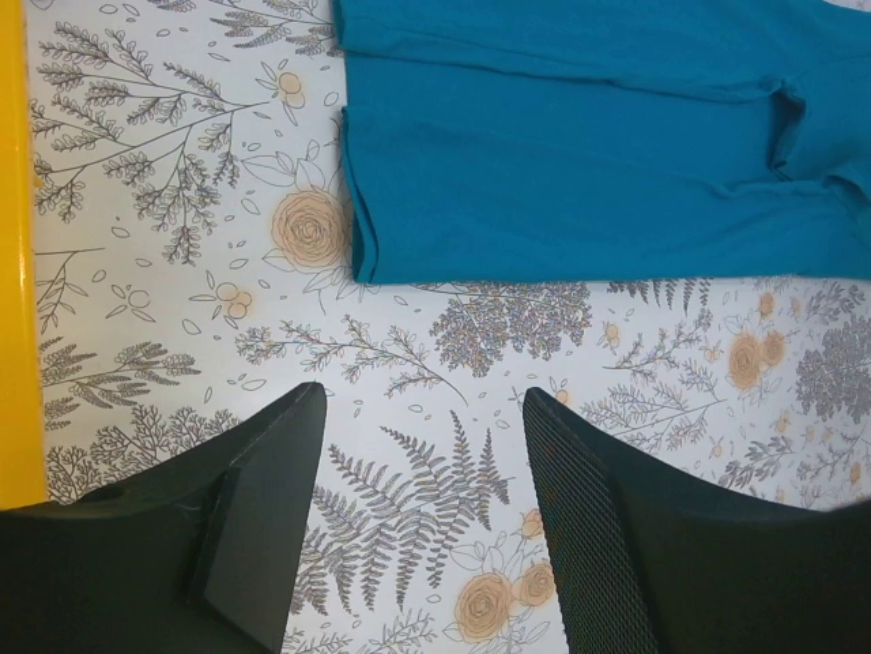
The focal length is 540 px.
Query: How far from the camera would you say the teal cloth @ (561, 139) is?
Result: 34 cm.
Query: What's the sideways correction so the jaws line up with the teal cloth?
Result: 9 cm to the right.
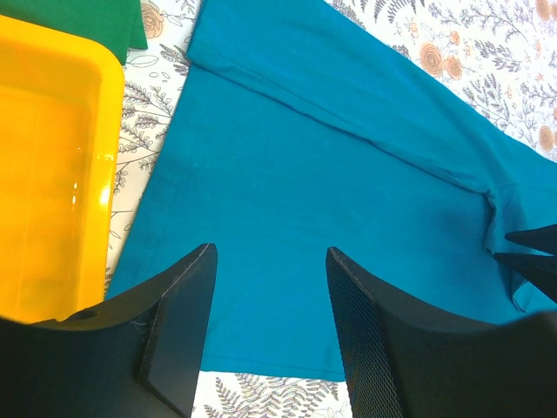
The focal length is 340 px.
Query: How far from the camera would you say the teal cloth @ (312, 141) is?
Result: 31 cm.
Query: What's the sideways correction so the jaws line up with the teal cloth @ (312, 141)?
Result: 4 cm to the right.
